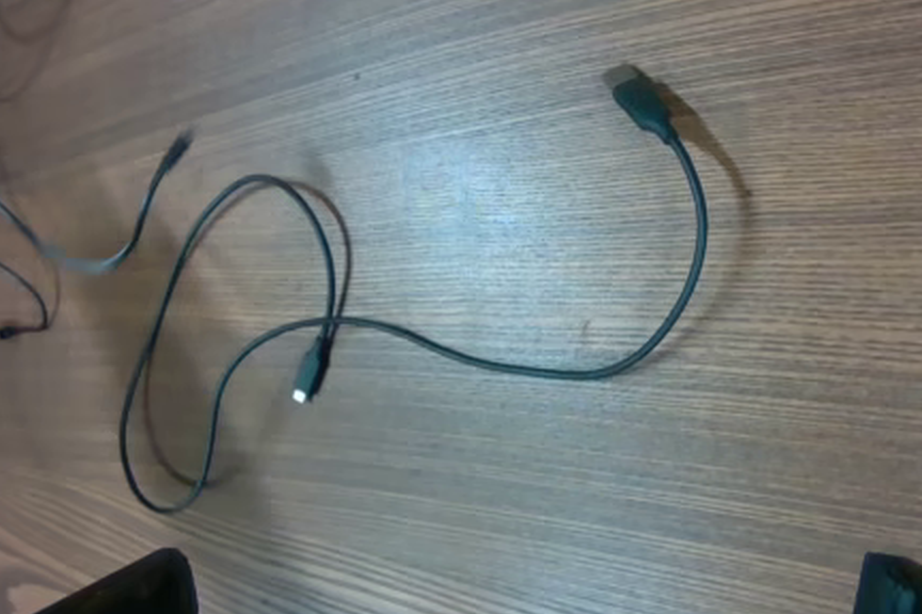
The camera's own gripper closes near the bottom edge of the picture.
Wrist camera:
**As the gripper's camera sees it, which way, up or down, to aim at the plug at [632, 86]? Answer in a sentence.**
That's a move up.

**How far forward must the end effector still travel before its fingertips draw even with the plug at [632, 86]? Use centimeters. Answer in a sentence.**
That'd be 24.3 centimetres.

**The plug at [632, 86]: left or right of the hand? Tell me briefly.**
Going by the photo, right.

